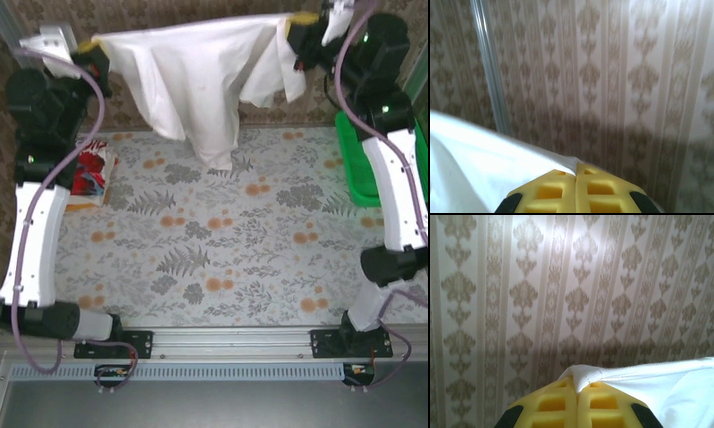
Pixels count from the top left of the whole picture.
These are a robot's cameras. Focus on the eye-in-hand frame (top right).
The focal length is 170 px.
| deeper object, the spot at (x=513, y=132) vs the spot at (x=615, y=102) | The spot at (x=513, y=132) |
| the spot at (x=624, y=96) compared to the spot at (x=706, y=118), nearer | The spot at (x=706, y=118) |
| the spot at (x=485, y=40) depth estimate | 709 millimeters |
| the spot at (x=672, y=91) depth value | 351 millimeters |
